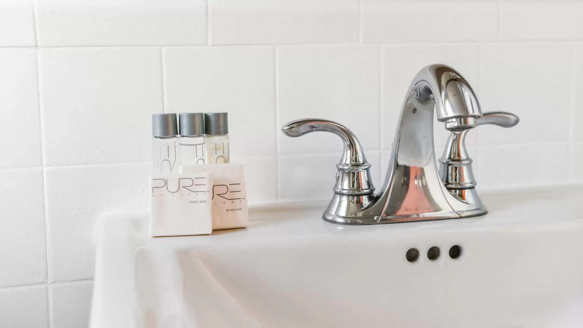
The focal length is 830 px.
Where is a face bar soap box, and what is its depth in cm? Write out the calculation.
Location: (180, 203)
Edge pixels: (161, 236), (201, 172)
Size in the image = √((201 - 161)² + (236 - 172)²) = 75 px
True size ≈ 6.8 cm
Distance = focal length · true size / size in the image = 830 · 6.8 / 75 = 75.3 cm
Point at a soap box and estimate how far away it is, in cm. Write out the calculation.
Location: (226, 193)
Edge pixels: (214, 163), (238, 227)
Size in the image = √((238 - 214)² + (227 - 163)²) = 68 px
True size ≈ 6.4 cm
Distance = focal length · true size / size in the image = 830 · 6.4 / 68 = 78.1 cm
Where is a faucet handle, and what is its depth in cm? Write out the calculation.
Location: (349, 160)
Edge pixels: (306, 118), (372, 191)
Size in the image = √((372 - 306)² + (191 - 118)²) = 98 px
True size ≈ 9.6 cm
Distance = focal length · true size / size in the image = 830 · 9.6 / 98 = 81.3 cm
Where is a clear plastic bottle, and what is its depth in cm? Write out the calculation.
Location: (165, 143)
Edge pixels: (163, 113), (166, 172)
Size in the image = √((166 - 163)² + (172 - 113)²) = 59 px
True size ≈ 5.6 cm
Distance = focal length · true size / size in the image = 830 · 5.6 / 59 = 78.8 cm
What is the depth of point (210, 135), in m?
0.781
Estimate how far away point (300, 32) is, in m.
0.862
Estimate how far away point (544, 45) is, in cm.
93.0
